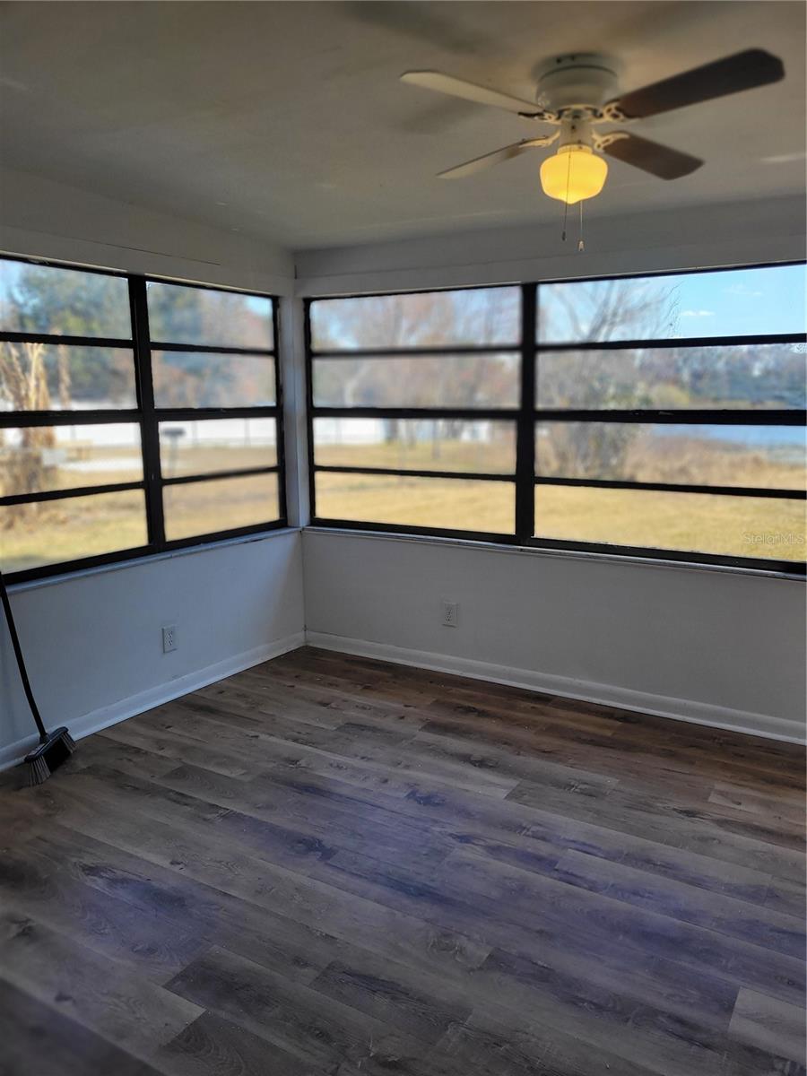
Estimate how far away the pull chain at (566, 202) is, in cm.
199.8
